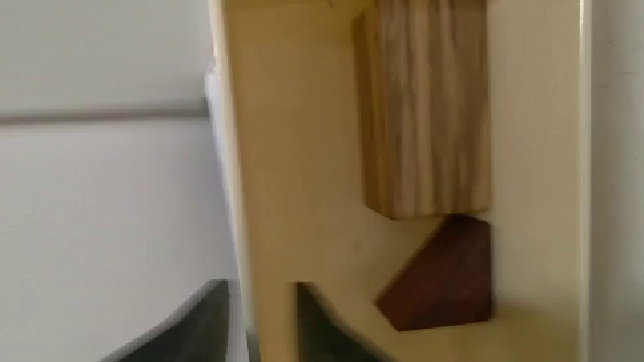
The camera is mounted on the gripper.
Is the robot's tool lined up with the pale wooden oblong box near (285, 8), allowing 2.9 centimetres of error? -> No.
how much further forward from the gripper tips to the pale wooden oblong box near (285, 8)
I need it in centimetres. A rough figure will do. Don't use digits. -> Seven centimetres.
